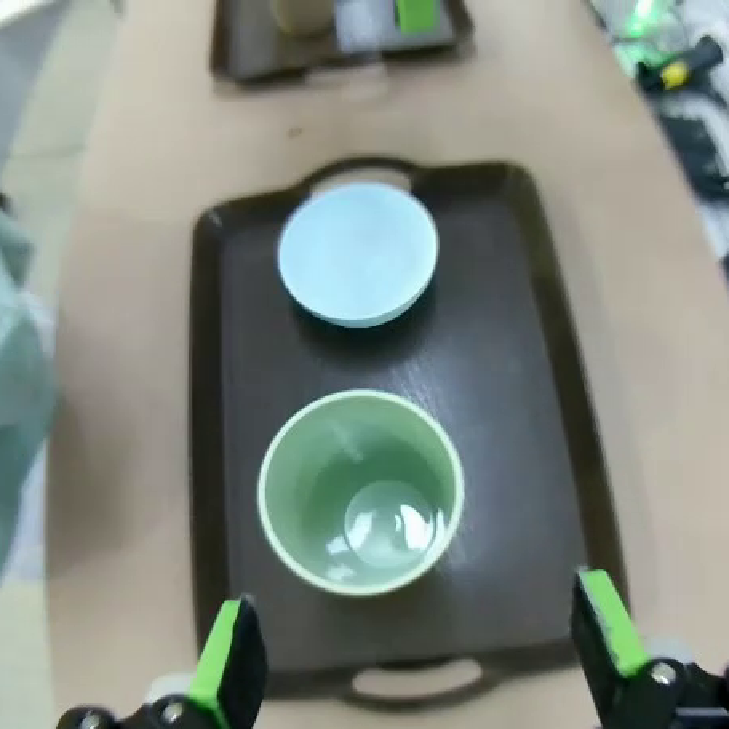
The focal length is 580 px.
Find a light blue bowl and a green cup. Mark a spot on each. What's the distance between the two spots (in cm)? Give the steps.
Light blue bowl: at (360, 246), depth ≈ 40.2 cm
Green cup: at (387, 518), depth ≈ 38.9 cm
Offset across the image ≈ 19.0 cm
Depth offset = 40.2 - 38.9 = 1.3 cm
Straight-line distance = √(offset across the image² + depth offset²) = √(19.0² + 1.3²) = 19.0 cm
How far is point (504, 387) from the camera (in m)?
0.42
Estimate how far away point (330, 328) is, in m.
0.44
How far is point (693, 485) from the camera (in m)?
0.38
